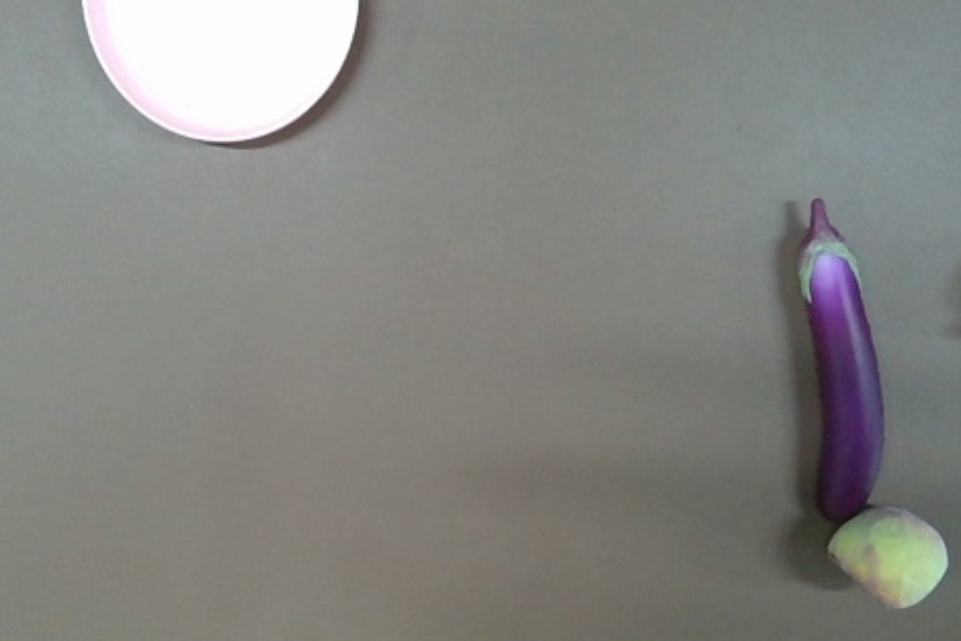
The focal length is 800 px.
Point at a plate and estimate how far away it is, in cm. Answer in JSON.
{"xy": [218, 3], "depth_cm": 57.2}
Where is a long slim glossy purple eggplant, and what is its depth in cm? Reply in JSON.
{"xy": [828, 269], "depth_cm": 56.0}
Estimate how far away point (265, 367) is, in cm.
63.9
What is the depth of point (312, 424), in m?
0.648
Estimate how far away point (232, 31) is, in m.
0.575
